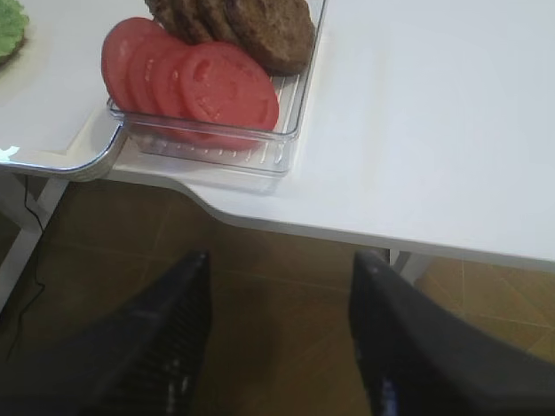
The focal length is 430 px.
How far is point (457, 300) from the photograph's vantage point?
40.24 inches

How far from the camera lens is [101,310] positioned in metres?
1.040

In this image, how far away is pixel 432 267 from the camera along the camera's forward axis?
1.065 metres

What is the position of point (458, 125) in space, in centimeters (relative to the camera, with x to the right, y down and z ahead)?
(14.6, -6.7, 34.7)

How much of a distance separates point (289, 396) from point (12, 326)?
0.650 meters

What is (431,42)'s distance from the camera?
39.8 cm

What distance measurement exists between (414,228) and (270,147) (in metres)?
0.121

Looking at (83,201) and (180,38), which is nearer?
(180,38)

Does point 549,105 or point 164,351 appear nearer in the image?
point 164,351

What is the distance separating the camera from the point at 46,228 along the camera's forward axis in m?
1.152

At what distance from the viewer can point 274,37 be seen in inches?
13.67

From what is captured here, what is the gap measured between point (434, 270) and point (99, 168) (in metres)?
0.922

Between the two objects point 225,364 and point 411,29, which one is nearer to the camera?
point 411,29

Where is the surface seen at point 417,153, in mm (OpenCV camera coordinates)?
(109, -43, 334)

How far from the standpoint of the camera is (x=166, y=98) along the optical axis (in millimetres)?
303

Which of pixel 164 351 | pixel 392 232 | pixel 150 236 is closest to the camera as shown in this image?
pixel 164 351

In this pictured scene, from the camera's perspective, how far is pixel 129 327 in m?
0.077

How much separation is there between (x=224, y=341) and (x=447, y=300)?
525mm

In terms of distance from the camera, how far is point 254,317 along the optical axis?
1.024m

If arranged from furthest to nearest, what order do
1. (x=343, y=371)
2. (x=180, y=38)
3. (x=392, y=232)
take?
(x=343, y=371), (x=180, y=38), (x=392, y=232)

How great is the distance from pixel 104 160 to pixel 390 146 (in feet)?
0.703

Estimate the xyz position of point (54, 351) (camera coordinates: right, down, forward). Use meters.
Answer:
(-0.034, 0.022, 0.068)

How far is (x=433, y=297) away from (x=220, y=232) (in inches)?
21.51
